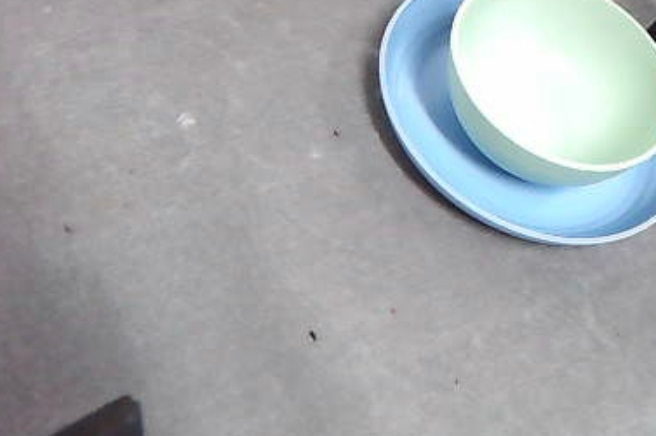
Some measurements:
<question>From the wrist camera, does the green bowl at (561,84) show up left or right of the gripper?</question>
<answer>right</answer>
<question>Say the depth of the blue plate at (608,211). (Unit: metres) Number only.</question>
<answer>0.466</answer>
<question>Distance from the jaw tips to the green bowl at (561,84) along the approach axis, in metres? Number only.</question>
<answer>0.412</answer>
